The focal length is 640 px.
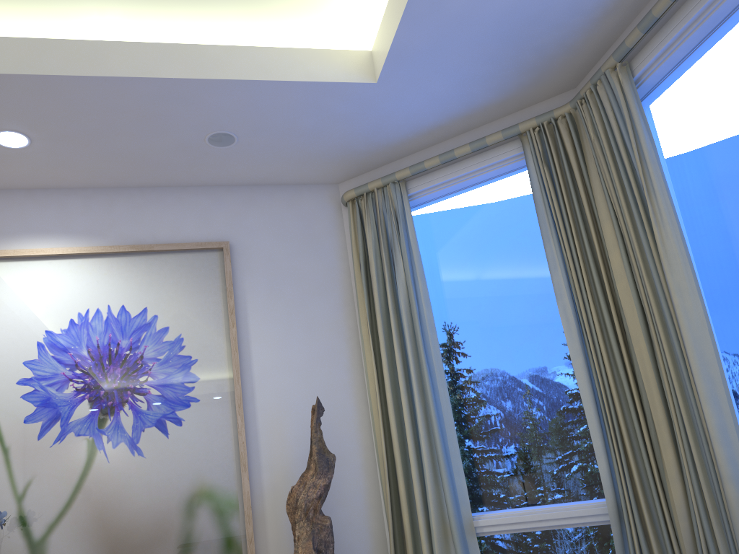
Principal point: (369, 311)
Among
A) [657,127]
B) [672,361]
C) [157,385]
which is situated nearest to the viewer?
[672,361]

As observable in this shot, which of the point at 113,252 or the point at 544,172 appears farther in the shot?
the point at 113,252

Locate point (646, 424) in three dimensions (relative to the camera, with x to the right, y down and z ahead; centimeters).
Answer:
(103, 42, 237)

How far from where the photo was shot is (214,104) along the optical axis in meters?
2.50

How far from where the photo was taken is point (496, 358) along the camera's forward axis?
2.79 meters

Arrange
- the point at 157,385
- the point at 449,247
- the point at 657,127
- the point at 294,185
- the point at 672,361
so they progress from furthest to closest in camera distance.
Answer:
the point at 294,185 → the point at 449,247 → the point at 157,385 → the point at 657,127 → the point at 672,361

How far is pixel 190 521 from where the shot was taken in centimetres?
266

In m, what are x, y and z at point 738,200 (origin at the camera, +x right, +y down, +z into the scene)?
(1.18, -0.36, 2.05)

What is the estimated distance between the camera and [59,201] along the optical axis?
293 cm

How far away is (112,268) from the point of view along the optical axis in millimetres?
2888

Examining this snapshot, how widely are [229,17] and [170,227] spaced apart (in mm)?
1005

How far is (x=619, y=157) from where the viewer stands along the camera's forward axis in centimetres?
239

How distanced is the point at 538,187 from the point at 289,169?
3.84 feet

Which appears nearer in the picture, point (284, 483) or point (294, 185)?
point (284, 483)

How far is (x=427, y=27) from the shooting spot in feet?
7.34

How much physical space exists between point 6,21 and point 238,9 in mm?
824

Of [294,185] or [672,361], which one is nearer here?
[672,361]

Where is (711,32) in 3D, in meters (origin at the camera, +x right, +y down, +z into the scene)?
(1.13, -0.92, 2.11)

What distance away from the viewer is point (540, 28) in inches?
91.6

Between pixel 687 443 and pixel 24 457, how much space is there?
8.25 ft

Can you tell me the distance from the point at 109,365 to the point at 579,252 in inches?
79.9

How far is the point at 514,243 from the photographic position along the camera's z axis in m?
2.83

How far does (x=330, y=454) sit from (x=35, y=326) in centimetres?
138
